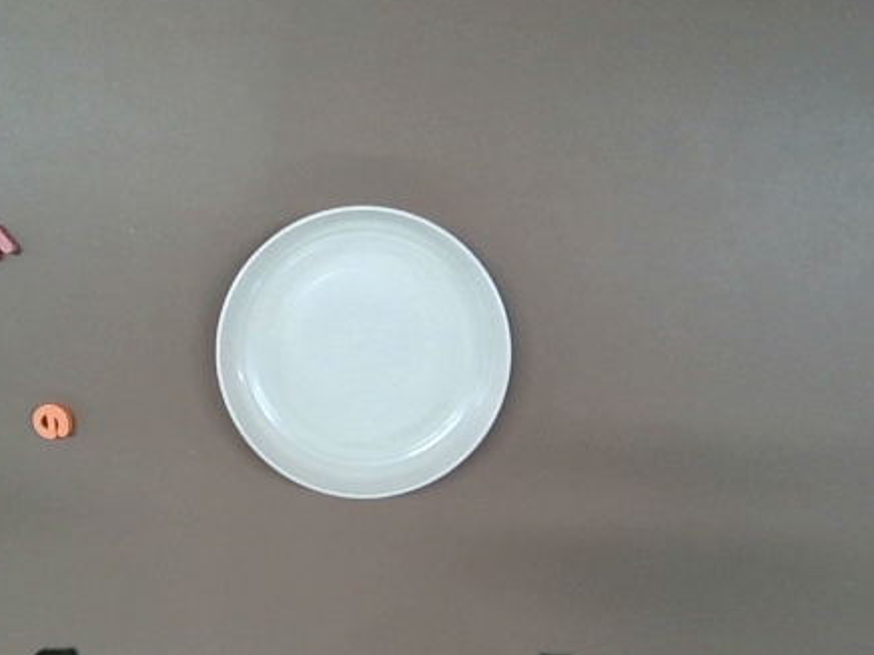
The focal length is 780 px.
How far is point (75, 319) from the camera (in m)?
0.546
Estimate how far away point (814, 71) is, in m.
0.507
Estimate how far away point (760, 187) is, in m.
0.520
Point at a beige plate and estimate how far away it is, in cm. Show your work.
Location: (361, 353)
Endpoints: (215, 353), (512, 353)
Apparent size = 512 − 215 = 297 px
Real size ≈ 20.0 cm
Depth = focal length × real size ÷ apparent size = 780 × 20.0 ÷ 297 = 52.5 cm
